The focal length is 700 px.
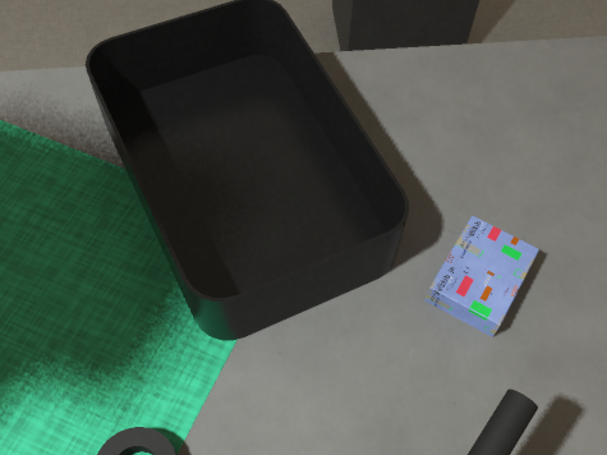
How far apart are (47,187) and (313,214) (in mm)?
244

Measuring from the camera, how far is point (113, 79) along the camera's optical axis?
2.244 feet

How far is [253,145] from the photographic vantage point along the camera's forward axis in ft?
2.24

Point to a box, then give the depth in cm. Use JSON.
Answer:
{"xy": [482, 275], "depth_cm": 58.6}

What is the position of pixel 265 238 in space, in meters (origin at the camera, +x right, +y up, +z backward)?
(-0.034, -0.010, -0.628)

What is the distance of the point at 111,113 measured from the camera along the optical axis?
27.49 inches

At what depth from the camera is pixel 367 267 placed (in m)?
0.58

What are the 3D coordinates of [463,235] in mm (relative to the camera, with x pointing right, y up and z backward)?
(140, -7, -606)

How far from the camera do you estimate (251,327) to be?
57.1 centimetres

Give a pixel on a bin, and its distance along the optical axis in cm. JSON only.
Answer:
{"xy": [247, 164], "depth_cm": 67.0}

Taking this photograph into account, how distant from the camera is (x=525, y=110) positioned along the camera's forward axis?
0.72 metres

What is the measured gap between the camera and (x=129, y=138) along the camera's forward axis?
2.239 feet

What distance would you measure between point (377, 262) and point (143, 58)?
0.30 m

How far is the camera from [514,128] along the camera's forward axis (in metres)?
0.70

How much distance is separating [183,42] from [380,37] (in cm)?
104.6
